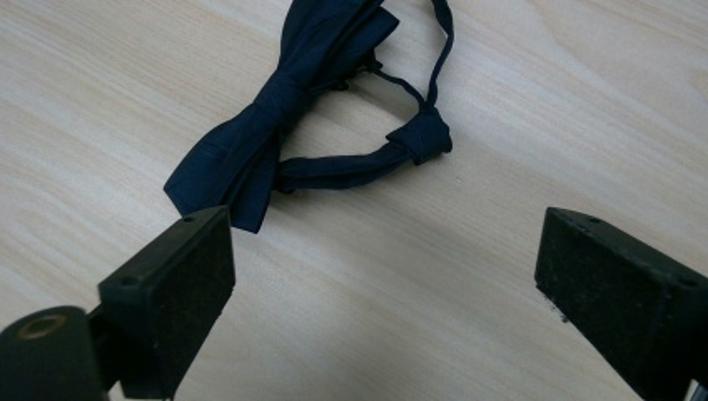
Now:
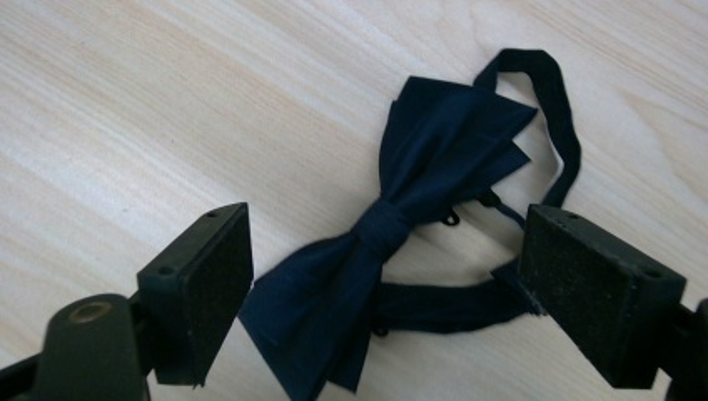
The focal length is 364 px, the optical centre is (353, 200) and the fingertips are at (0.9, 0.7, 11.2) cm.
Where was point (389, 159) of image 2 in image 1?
[287, 36]
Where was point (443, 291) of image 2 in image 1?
[344, 158]
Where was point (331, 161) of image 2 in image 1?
[247, 60]
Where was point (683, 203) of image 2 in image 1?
[567, 68]
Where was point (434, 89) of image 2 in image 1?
out of view
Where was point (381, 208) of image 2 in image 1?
[275, 77]
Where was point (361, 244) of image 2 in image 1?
[261, 111]
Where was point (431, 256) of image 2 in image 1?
[339, 136]
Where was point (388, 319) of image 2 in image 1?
[289, 178]
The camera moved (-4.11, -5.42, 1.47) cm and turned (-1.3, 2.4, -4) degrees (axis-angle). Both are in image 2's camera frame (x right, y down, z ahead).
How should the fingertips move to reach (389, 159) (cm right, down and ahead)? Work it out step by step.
Same point in image 1: (287, 36)
Lens distortion: small
Without the rotation = (287, 36) rotated by (1.3, -2.4, 4) degrees = (282, 20)
Shift in y = 20 - 159 = -139 px
Pixels from centre = 20 - 200 = -180 px
Depth = (focal length · move down - pixels from centre · move ahead) / shift = (364 · (-5.42) - (-180) · 1.47) / (-139) = (-1972.88 - (-264.6)) / (-139) = -1708.28 / (-139) = 12.3 cm
Right of the camera = (x - centre x) · depth / focal length = (389 - 353) · 12.3 / 364 = 1.2 cm
Down from the camera = (y - centre y) · depth / focal length = (159 - 200) · 12.3 / 364 = -1.4 cm
From the fingertips = (right, down, depth) - fingertips = (1.2, -1.4, 12.3) - (0.9, 0.7, 11.2) = (0.3, -2.1, 1.1) cm
Between the fingers? no
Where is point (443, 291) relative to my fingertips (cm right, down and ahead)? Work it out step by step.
Same point in image 1: (344, 158)
Lens distortion: small
Without the rotation = (344, 158) rotated by (1.3, -2.4, 4) degrees = (332, 148)
Shift in y = 148 - 291 = -143 px
Pixels from centre = 148 - 200 = -52 px
Depth = (focal length · move down - pixels from centre · move ahead) / shift = (364 · (-5.42) - (-52) · 1.47) / (-143) = (-1972.88 - (-76.44)) / (-143) = -1896.44 / (-143) = 13.3 cm
Right of the camera = (x - centre x) · depth / focal length = (443 - 353) · 13.3 / 364 = 3.3 cm
Down from the camera = (y - centre y) · depth / focal length = (291 - 200) · 13.3 / 364 = 3.3 cm
From the fingertips = (right, down, depth) - fingertips = (3.3, 3.3, 13.3) - (0.9, 0.7, 11.2) = (2.4, 2.6, 2.1) cm
Between the fingers? no
